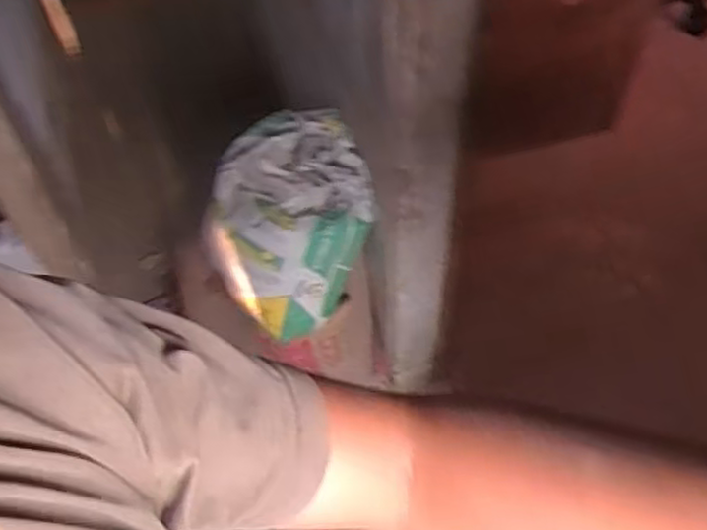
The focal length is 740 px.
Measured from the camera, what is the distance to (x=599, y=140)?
2.340m

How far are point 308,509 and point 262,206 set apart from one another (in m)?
0.908

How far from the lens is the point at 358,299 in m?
1.387

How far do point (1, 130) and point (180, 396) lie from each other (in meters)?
1.255

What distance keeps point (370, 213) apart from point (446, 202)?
0.193 meters

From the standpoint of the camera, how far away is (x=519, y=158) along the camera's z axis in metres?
1.670

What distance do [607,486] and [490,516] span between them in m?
0.061

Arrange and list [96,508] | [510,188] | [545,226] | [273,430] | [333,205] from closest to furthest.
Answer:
[96,508] < [273,430] < [333,205] < [510,188] < [545,226]

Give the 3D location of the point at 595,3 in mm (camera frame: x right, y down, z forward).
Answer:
(555, -600, 1688)

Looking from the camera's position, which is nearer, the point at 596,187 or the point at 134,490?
the point at 134,490

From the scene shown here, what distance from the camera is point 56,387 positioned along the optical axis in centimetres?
26.6

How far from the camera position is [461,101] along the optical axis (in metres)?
0.978

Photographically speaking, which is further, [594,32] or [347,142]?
[594,32]

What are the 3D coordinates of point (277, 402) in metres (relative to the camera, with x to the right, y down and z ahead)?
(-0.036, 0.064, 0.345)

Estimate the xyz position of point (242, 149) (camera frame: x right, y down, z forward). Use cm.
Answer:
(-19.5, -20.4, 129.5)

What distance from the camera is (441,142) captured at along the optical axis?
39.27 inches

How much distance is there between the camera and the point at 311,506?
1.188 ft

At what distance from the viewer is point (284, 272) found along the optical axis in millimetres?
1234

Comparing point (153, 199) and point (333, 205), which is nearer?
point (333, 205)

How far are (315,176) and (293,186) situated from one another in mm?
41

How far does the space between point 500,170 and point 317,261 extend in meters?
0.535

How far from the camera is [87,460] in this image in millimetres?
267

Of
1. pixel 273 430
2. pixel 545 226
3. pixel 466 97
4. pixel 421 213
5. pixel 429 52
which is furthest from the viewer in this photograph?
pixel 545 226
